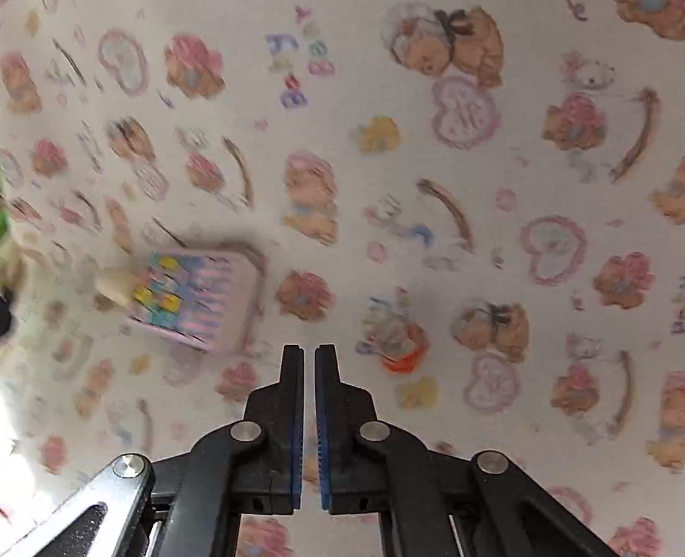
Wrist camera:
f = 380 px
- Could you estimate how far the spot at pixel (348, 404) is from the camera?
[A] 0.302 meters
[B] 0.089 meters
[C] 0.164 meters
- [B] 0.089 meters
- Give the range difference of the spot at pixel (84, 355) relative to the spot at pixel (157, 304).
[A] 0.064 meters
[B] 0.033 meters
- [B] 0.033 meters
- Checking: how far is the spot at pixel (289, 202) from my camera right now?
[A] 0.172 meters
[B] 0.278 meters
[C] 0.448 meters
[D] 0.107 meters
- [A] 0.172 meters
